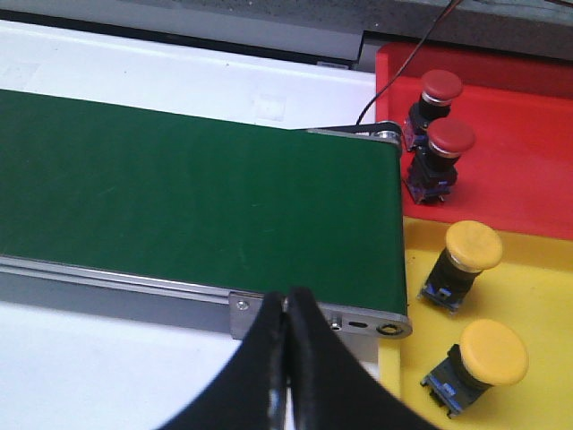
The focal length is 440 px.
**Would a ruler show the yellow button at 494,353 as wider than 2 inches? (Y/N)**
N

